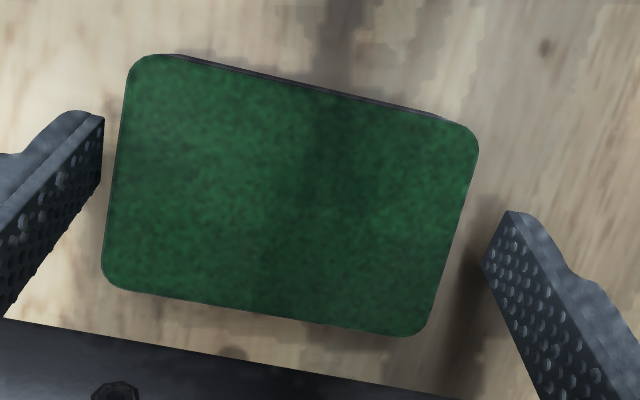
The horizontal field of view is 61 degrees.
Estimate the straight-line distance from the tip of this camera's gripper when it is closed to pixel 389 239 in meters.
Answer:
0.026

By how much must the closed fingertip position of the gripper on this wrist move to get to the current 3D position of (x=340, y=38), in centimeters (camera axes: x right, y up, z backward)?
(1.0, 4.9, -1.6)

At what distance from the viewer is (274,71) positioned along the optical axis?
170mm

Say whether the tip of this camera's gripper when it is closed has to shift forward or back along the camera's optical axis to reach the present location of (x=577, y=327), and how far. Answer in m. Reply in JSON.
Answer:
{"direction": "back", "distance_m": 0.039}

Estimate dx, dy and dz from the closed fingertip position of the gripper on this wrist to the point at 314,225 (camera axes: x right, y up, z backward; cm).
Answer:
(0.2, -0.8, 0.3)

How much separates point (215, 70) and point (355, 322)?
0.080 metres

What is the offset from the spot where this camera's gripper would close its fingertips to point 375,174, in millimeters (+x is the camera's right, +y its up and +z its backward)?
(19, 6, 5)

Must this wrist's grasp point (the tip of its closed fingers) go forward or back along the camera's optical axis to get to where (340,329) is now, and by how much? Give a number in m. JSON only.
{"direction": "forward", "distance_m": 0.042}

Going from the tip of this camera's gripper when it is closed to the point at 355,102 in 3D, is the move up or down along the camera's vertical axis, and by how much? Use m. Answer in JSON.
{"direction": "up", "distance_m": 0.024}

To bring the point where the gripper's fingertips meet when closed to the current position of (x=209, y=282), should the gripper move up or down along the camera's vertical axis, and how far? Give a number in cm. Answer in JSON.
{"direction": "down", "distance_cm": 2.4}

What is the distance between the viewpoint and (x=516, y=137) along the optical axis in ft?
0.595

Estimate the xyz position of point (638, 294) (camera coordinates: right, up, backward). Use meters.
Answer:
(0.117, -0.035, -0.201)

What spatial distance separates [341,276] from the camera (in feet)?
0.507

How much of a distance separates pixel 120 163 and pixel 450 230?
9.1cm

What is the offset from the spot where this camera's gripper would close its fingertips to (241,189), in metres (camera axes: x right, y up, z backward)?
(-0.017, 0.002, 0.007)

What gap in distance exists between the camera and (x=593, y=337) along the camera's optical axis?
11.1 cm

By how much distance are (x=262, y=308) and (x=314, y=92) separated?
6.2 cm

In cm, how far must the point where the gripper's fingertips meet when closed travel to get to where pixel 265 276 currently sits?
2.5

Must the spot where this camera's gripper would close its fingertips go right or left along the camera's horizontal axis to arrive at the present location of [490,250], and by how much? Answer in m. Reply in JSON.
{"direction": "right", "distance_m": 0.053}

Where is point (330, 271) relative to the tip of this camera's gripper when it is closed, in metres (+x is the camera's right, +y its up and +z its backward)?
(0.007, -0.021, -0.001)
